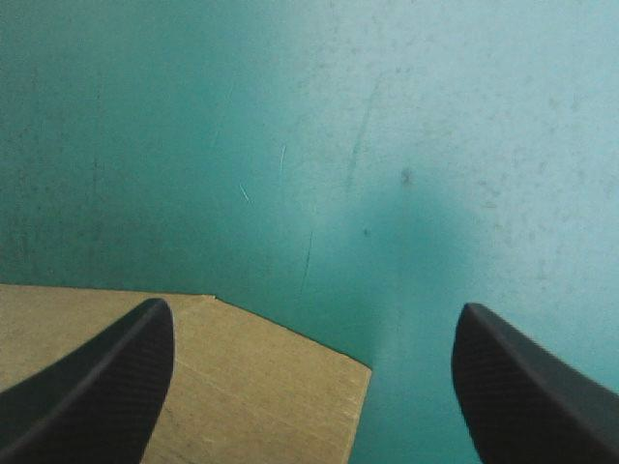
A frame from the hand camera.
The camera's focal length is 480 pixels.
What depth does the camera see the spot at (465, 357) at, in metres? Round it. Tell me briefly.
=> In camera coordinates, the spot at (465, 357) has a depth of 0.11 metres.
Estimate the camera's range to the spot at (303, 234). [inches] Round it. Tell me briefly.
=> From the lens, the spot at (303, 234) is about 11 inches away.
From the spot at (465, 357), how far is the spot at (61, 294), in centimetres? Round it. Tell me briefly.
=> From the spot at (465, 357) to the spot at (61, 294) it is 27 centimetres.
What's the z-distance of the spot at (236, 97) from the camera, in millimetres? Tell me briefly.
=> In this image, the depth of the spot at (236, 97) is roughly 281 millimetres.
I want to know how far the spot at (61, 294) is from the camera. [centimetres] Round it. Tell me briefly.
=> The estimated depth of the spot at (61, 294) from the camera is 30 centimetres.
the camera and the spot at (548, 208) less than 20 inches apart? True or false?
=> True
